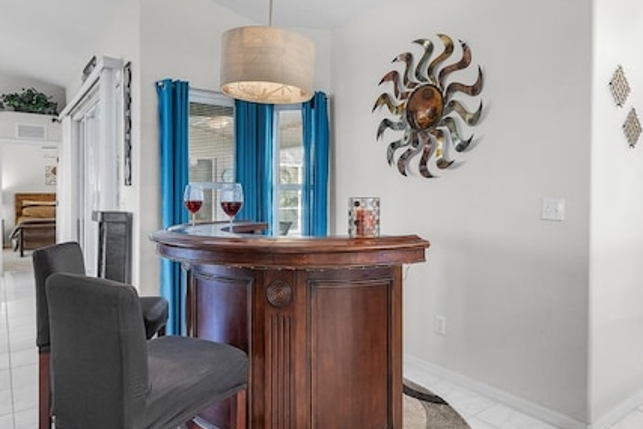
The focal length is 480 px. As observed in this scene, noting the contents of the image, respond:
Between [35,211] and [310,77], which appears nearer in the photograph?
[310,77]

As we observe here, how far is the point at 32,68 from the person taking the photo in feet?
23.1

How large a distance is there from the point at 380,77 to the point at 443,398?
241cm

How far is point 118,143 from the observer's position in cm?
413

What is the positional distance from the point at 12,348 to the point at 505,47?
4394 mm

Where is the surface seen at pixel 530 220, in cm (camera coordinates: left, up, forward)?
(-123, -3, 277)

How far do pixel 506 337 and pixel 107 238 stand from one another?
2.94m

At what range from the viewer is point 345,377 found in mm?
1985

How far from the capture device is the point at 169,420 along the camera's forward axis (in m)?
1.54

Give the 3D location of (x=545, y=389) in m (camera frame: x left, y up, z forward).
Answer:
(-1.28, -0.99, 2.73)

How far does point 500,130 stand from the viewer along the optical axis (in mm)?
2912

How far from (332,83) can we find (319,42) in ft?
1.29

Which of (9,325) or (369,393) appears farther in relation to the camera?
(9,325)

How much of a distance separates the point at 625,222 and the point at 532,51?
3.73 ft

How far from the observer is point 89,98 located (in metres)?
5.03

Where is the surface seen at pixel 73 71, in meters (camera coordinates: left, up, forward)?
(3.39, 1.97, 6.71)

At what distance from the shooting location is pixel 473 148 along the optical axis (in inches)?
121

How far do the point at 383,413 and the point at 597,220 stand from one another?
4.99 feet

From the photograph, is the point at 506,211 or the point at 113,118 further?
the point at 113,118

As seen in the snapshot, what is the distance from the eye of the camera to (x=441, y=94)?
10.7 ft

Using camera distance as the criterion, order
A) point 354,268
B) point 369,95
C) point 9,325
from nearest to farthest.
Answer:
point 354,268 < point 369,95 < point 9,325

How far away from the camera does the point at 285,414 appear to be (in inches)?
77.0

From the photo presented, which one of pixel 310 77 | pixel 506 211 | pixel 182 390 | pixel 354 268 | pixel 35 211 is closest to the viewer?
pixel 182 390
